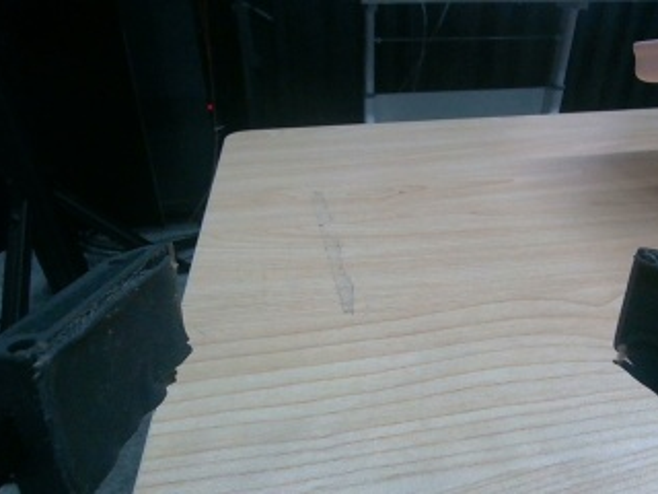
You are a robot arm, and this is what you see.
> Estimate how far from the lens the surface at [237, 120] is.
1.357 m
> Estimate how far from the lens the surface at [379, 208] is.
0.327 m
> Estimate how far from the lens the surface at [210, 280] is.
0.261 m
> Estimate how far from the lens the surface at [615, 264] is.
0.252 m
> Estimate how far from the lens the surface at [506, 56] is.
1.470 m
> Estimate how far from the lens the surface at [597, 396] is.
0.174 m
